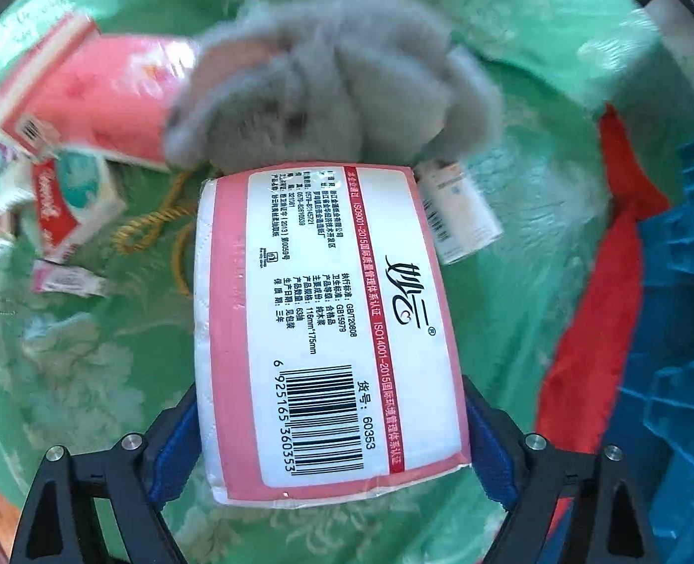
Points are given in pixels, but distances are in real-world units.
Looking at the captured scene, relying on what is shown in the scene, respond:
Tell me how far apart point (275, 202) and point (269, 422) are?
0.232 feet

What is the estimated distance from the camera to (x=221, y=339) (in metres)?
0.08

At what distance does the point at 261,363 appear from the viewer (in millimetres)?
83

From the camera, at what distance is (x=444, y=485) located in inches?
7.03

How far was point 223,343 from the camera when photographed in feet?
0.28

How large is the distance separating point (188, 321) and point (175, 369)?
0.03m

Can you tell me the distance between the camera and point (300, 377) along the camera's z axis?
8.3 cm

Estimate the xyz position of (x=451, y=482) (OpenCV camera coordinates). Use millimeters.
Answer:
(78, 145, 179)

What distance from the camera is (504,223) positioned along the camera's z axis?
0.20 m

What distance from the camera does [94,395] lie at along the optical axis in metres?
0.14

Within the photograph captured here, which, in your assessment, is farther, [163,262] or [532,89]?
[532,89]

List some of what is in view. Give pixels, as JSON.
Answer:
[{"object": "cloth", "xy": [67, 376]}, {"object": "blue crate", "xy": [689, 326]}, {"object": "grey plush toy", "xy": [331, 87]}]

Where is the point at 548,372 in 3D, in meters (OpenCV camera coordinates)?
(0.156, 0.068, 0.192)

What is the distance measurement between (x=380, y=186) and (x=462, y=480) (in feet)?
0.68

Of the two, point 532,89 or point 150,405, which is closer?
point 150,405

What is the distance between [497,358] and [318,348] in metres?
0.16

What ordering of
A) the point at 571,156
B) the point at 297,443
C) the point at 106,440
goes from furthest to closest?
the point at 571,156, the point at 106,440, the point at 297,443

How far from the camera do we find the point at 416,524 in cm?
17.4
